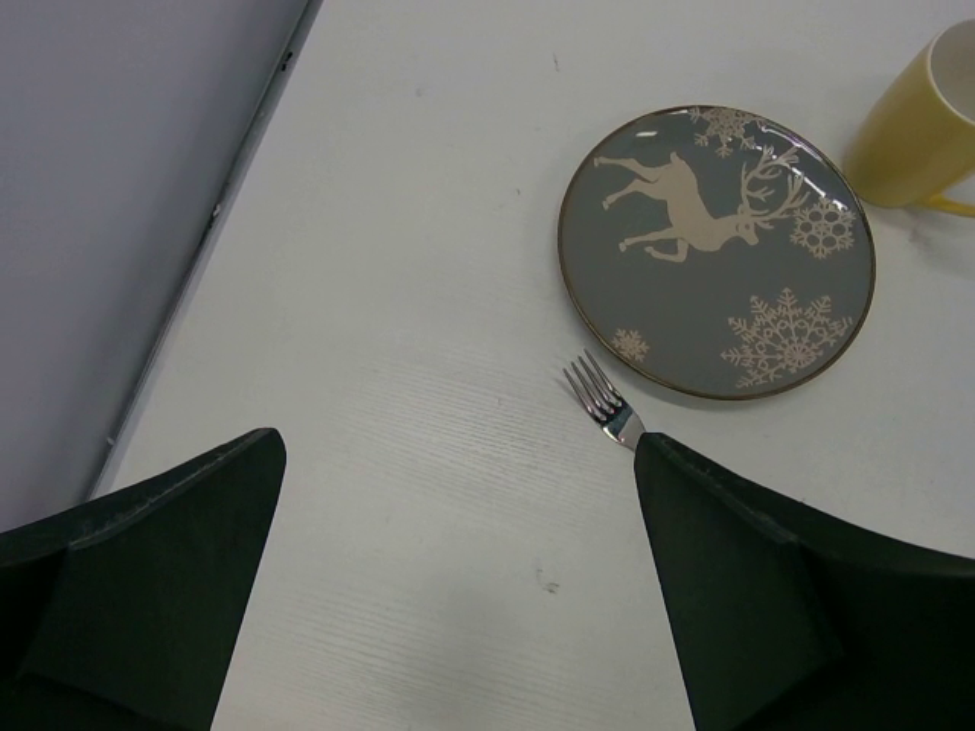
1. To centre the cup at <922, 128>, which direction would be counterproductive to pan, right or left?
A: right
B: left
B
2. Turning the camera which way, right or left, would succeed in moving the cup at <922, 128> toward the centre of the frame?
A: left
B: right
B
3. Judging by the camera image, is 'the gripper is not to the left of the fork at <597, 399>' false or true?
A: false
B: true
A
